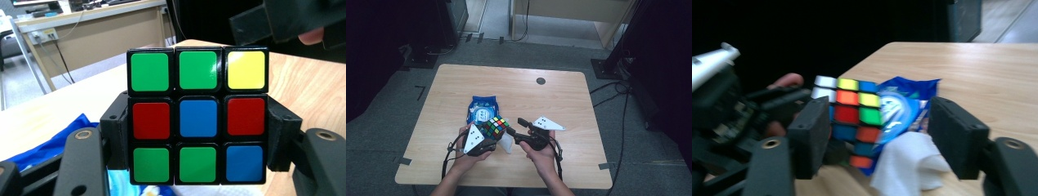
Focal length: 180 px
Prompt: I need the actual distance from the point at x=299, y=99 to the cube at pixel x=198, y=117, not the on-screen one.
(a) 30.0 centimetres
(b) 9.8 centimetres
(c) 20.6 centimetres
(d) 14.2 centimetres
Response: a

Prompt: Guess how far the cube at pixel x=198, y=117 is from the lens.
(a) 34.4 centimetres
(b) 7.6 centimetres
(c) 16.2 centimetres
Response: b

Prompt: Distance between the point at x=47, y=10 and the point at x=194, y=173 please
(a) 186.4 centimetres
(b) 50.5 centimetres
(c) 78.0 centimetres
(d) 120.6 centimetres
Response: a

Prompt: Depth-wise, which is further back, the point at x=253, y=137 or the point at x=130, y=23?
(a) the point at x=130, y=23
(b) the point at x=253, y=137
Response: a

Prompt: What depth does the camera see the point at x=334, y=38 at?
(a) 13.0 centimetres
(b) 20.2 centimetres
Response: a

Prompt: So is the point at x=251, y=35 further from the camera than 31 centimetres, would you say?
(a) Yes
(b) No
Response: b

